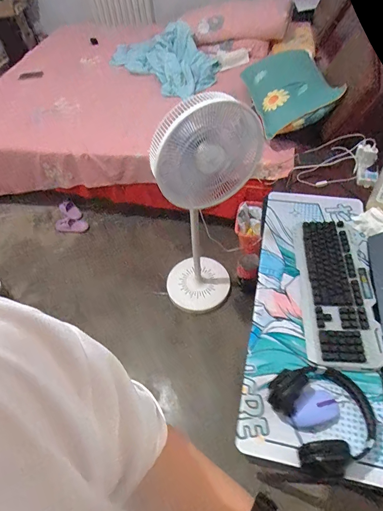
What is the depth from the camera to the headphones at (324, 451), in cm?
68.1
